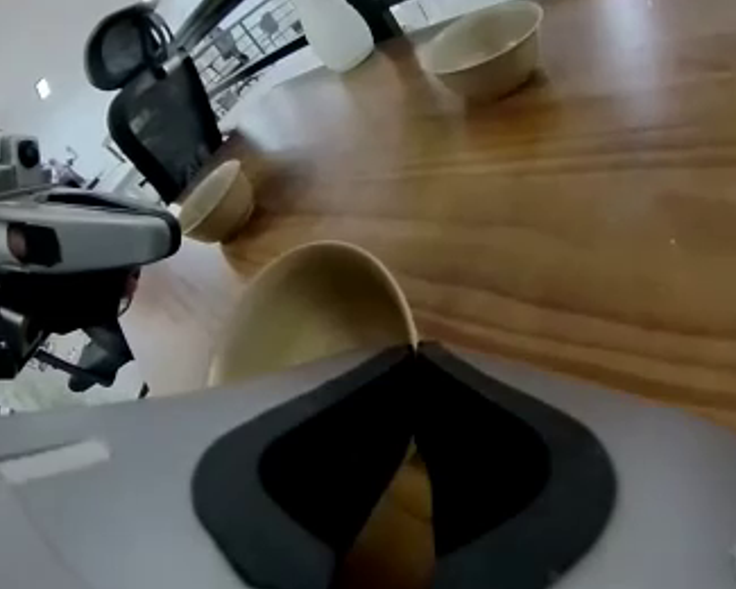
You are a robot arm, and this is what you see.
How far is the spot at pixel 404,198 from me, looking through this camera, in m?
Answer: 0.264
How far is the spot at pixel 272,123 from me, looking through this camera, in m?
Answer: 0.576
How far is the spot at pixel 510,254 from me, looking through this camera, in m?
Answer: 0.188
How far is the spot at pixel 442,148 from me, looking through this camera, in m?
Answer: 0.264
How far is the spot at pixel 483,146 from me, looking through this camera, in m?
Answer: 0.237
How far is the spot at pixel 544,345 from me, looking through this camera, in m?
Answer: 0.158
